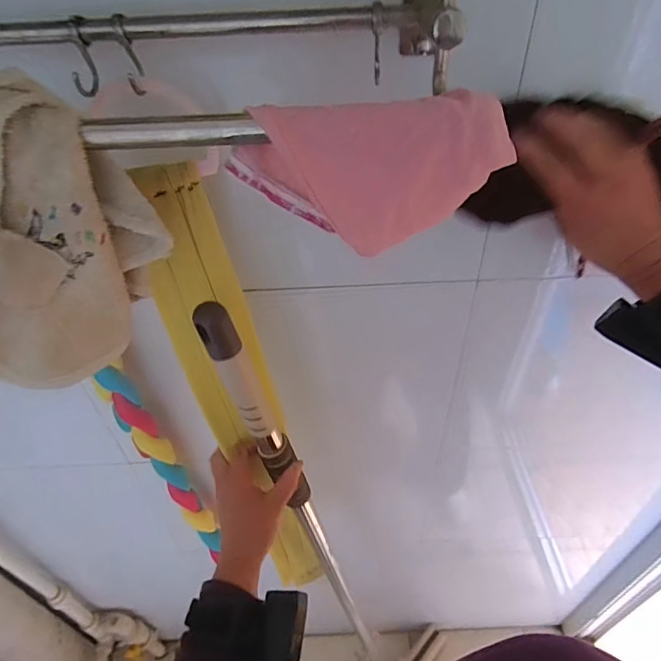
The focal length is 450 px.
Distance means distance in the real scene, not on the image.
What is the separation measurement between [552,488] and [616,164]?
153.1 cm

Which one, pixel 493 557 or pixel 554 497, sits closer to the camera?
pixel 493 557

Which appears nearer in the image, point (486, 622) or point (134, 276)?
point (134, 276)

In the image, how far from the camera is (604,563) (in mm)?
1034

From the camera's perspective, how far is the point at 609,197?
320 millimetres

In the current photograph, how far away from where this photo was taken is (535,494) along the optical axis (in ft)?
5.02

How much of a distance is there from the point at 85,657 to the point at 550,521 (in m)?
1.41

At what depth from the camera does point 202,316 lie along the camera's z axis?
1.158 ft

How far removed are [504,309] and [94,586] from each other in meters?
1.39

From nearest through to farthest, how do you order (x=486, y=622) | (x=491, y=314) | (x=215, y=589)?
(x=215, y=589), (x=486, y=622), (x=491, y=314)

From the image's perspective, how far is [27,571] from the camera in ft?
2.79

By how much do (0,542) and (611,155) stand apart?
1039 mm

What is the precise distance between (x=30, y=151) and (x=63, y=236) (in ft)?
0.15

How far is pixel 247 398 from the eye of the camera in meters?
0.41

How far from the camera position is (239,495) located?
1.461ft

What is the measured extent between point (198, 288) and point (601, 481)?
156.1cm

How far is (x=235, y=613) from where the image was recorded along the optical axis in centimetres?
39.2

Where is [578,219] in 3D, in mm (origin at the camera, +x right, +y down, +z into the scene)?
(185, -83, 336)

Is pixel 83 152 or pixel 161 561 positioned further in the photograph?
pixel 161 561

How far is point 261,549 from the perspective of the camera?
42.7cm

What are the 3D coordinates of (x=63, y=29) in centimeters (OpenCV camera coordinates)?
(-16.4, -18.5, 27.7)

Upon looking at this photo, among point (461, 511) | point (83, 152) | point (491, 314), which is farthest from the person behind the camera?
point (491, 314)

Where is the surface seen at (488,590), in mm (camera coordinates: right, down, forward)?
(445, 733, 1269)
